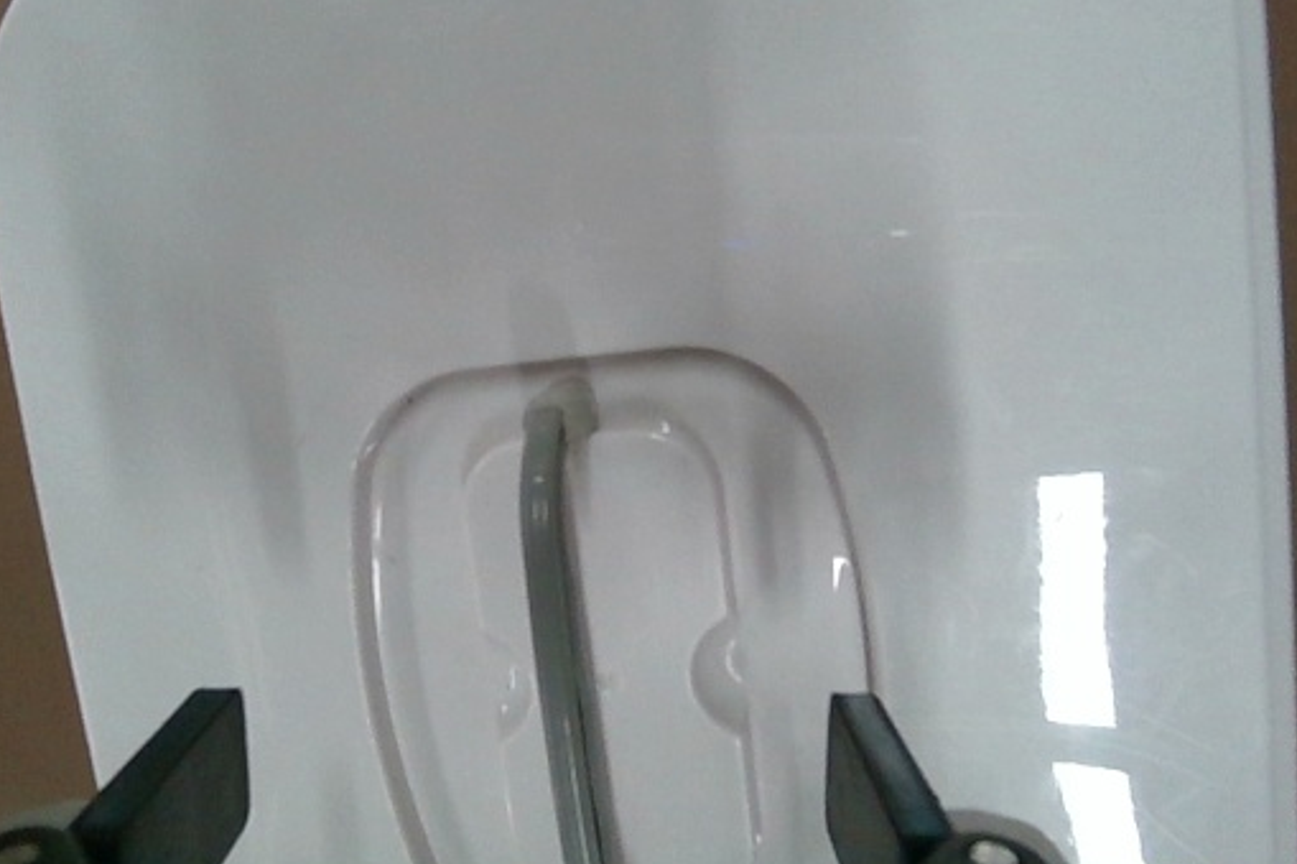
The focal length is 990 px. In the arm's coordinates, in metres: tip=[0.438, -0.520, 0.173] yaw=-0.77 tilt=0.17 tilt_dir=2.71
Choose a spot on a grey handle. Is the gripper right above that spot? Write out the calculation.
Grey handle: at (569, 697)
Where the gripper would land: (563, 686)
Offset right in the picture ≈ 0.001 m
Offset up in the picture ≈ -0.002 m
Picture right, in the arm's axes = (cos(yaw), sin(yaw)) = (cos(-0.77), sin(-0.77)) = (0.718, -0.696)
Picture up, in the arm's axes = (-sin(yaw), cos(yaw)) = (0.696, 0.718)
Move = offset right × picture right + offset up × picture up = 0.001 × (0.718, -0.696) + (-0.002) × (0.696, 0.718) = (-0.001, -0.002) m
Target = tip + move = (0.438, -0.520) + (-0.001, -0.002) = (0.437, -0.522) m
Distance to move = √((-0.001)² + (-0.002)²) = 0.002 m
Lined up (within 0.02 m)? 0.002 < 0.02, so yes
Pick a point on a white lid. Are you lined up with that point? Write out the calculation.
White lid: at (617, 238)
Where the gripper would land: (563, 686)
Offset right in the picture ≈ 0.013 m
Offset up in the picture ≈ 0.083 m
Picture right, in the arm's axes = (cos(yaw), sin(yaw)) = (cos(-0.77), sin(-0.77)) = (0.718, -0.696)
Picture up, in the arm's axes = (-sin(yaw), cos(yaw)) = (0.696, 0.718)
Move = offset right × picture right + offset up × picture up = 0.013 × (0.718, -0.696) + 0.083 × (0.696, 0.718) = (0.067, 0.051) m
Target = tip + move = (0.438, -0.520) + (0.067, 0.051) = (0.505, -0.469) m
Distance to move = √(0.067² + 0.051²) = 0.084 m
Lined up (within 0.02 m)? 0.084 ≥ 0.02, so no
